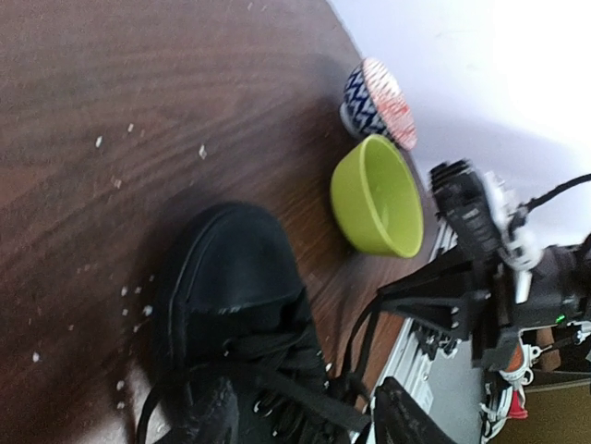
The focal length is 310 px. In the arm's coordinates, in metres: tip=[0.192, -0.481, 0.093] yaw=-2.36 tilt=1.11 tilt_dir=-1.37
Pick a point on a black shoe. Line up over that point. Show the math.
Black shoe: at (233, 318)
Going straight down, the gripper lands at: (242, 384)
Error right in the image ~ 0.002 m
Error up in the image ~ 0.029 m
Image right, in the arm's axes = (cos(yaw), sin(yaw)) = (cos(-2.36), sin(-2.36)) = (-0.710, -0.704)
Image up, in the arm's axes = (-sin(yaw), cos(yaw)) = (0.704, -0.710)
Move = error right * image right + error up * image up = 0.002 * (-0.710, -0.704) + 0.029 * (0.704, -0.710) = (0.019, -0.022) m
New position = tip + move = (0.192, -0.481) + (0.019, -0.022) = (0.211, -0.503) m
Length of the move = sqrt(0.019**2 + (-0.022)**2) = 0.029 m
Lined up to begin with (within 0.02 m)? 0.029 >= 0.02, so no
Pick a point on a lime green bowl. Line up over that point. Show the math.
Lime green bowl: at (367, 212)
Going straight down, the gripper lands at: (242, 384)
Error right in the image ~ 0.101 m
Error up in the image ~ 0.116 m
Image right, in the arm's axes = (cos(yaw), sin(yaw)) = (cos(-2.36), sin(-2.36)) = (-0.710, -0.704)
Image up, in the arm's axes = (-sin(yaw), cos(yaw)) = (0.704, -0.710)
Move = error right * image right + error up * image up = 0.101 * (-0.710, -0.704) + 0.116 * (0.704, -0.710) = (0.010, -0.153) m
New position = tip + move = (0.192, -0.481) + (0.010, -0.153) = (0.202, -0.634) m
Length of the move = sqrt(0.010**2 + (-0.153)**2) = 0.153 m
Lined up to begin with (within 0.02 m)? 0.153 >= 0.02, so no
